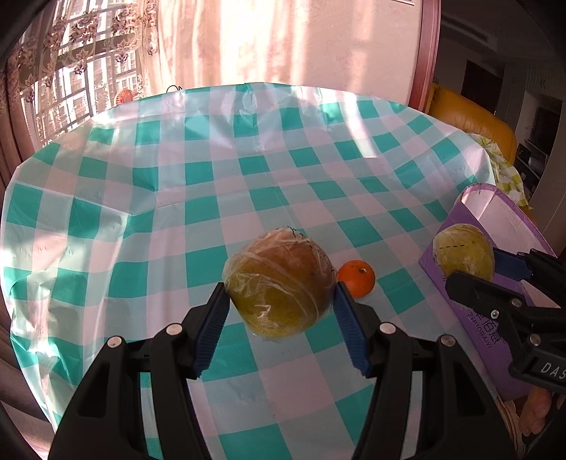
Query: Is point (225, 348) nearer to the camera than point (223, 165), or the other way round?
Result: point (225, 348)
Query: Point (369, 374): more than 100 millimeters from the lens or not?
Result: no
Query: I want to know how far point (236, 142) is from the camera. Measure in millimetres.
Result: 446
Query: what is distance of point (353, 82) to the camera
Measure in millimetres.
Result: 663
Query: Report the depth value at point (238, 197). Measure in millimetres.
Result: 362
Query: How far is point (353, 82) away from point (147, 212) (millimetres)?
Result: 818
